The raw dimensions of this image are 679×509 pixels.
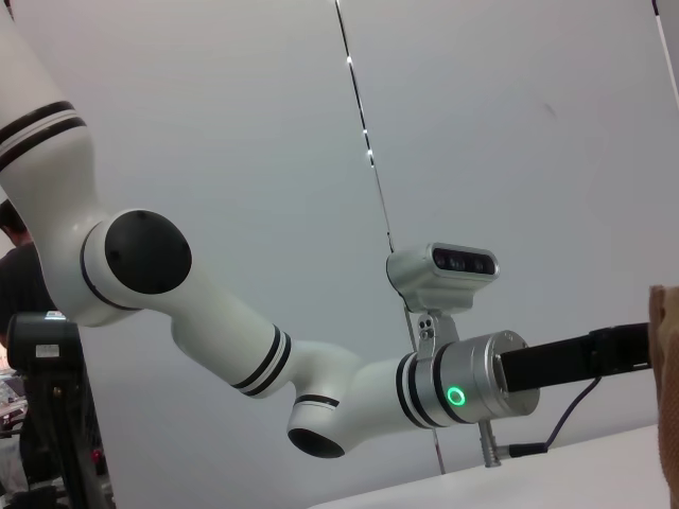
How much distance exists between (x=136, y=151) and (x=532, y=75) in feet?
1.823

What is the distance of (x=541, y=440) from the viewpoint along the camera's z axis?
35.76 inches

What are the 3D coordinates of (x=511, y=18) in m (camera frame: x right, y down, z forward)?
(0.229, -0.331, 0.901)

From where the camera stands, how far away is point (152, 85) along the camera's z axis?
0.876m

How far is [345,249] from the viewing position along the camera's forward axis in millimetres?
892

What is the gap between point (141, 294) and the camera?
1.612ft

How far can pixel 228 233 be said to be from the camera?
0.883m

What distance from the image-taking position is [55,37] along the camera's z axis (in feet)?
2.845

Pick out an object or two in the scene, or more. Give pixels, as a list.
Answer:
- bag (667, 371)

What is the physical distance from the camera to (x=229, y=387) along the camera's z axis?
0.869 m

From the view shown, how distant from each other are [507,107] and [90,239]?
62.0cm

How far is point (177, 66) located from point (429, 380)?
0.584 m

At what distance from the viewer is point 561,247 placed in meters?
0.910

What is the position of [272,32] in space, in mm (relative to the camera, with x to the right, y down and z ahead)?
(-102, -306, 884)

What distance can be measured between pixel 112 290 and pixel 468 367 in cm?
27.8
